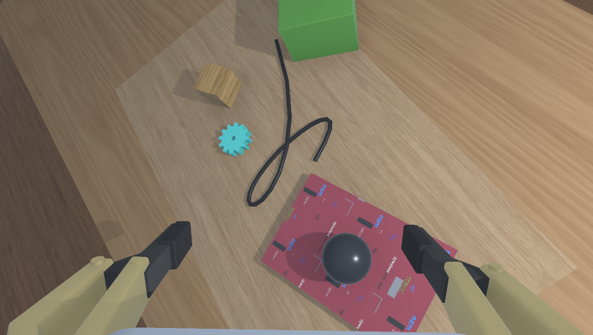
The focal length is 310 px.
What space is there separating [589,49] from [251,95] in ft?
1.473

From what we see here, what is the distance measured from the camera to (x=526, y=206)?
355mm

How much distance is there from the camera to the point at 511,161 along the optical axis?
37.1cm

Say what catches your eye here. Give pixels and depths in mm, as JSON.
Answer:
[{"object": "box", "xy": [317, 27], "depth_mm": 421}, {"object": "book", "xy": [387, 278], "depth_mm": 364}, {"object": "ball", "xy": [346, 258], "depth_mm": 328}, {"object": "gear", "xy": [235, 139], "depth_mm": 473}, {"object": "cube", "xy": [217, 85], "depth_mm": 469}]

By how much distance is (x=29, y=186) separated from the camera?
159.9 centimetres

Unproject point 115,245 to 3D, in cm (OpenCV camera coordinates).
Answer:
(-29.2, 12.6, 50.3)

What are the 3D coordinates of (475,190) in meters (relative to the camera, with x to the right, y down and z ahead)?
(0.216, 0.028, 0.374)

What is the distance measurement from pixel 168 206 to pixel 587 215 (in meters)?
0.541

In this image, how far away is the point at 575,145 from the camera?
1.171 feet

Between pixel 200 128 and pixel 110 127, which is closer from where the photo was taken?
pixel 200 128

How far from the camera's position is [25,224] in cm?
153.8

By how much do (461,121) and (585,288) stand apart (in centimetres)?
21.9

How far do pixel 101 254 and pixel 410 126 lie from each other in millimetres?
1450

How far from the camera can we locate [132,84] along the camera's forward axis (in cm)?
58.7

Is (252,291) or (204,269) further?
(204,269)

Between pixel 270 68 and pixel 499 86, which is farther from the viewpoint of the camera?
pixel 270 68

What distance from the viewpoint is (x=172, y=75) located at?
22.20 inches

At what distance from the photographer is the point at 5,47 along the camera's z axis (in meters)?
1.997
